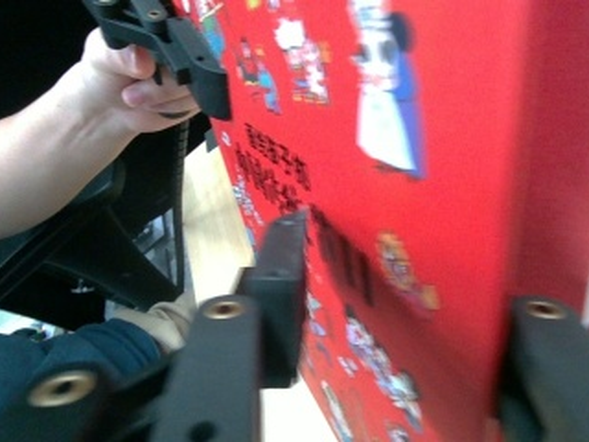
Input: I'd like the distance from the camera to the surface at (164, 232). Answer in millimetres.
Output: Around 1746 millimetres
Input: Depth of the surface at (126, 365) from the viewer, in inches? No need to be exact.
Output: Around 15 inches
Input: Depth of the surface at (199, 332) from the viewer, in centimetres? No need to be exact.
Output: Around 6 centimetres
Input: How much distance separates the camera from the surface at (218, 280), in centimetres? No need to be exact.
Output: Around 41 centimetres
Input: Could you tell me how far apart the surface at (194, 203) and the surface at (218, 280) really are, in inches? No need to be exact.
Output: Around 5 inches
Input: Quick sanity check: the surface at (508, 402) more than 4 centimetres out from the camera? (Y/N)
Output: Y
